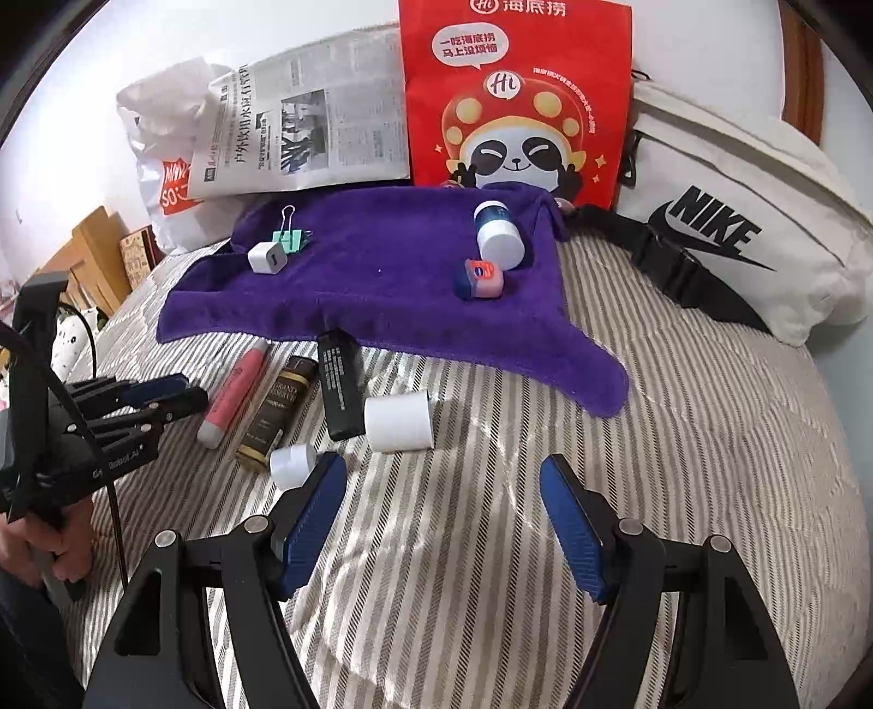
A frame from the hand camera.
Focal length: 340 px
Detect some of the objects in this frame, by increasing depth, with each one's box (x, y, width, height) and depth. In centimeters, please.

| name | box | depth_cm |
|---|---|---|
| white cylinder | [269, 443, 48, 48] | 14.5 |
| white cylinder | [364, 391, 70, 62] | 15.5 |
| brown gold tube | [236, 356, 82, 116] | 17.6 |
| black tube | [318, 329, 47, 113] | 18.1 |
| pink tube | [197, 339, 70, 110] | 18.3 |
| white cylinder | [474, 200, 51, 71] | 24.7 |
| white charger | [248, 242, 40, 32] | 27.3 |
| purple cloth | [157, 183, 471, 234] | 28.2 |
| green binder clip | [272, 205, 40, 50] | 30.8 |

